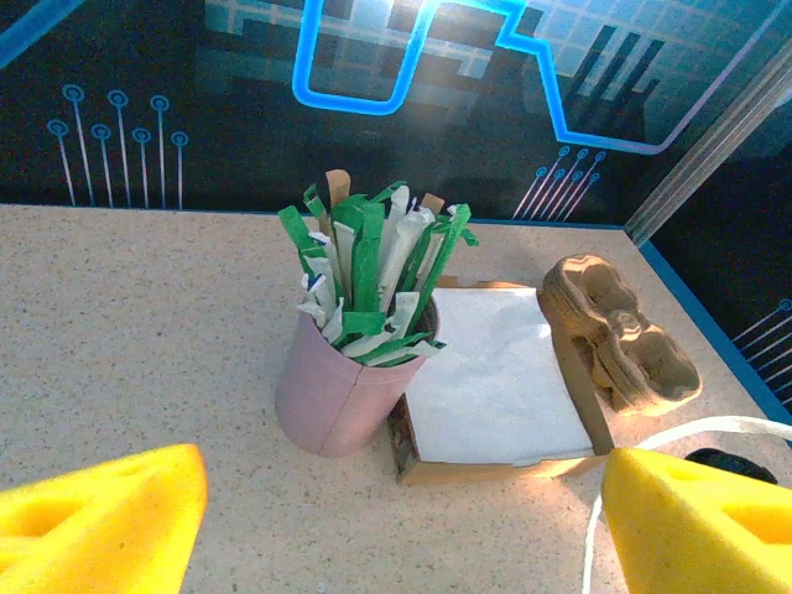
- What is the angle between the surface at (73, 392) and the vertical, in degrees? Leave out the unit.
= 90
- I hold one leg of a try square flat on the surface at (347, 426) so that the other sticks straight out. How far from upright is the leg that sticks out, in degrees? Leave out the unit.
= 90
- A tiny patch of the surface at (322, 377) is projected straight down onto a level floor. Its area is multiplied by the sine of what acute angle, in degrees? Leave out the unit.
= 0
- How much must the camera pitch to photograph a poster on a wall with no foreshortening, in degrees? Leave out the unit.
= 46
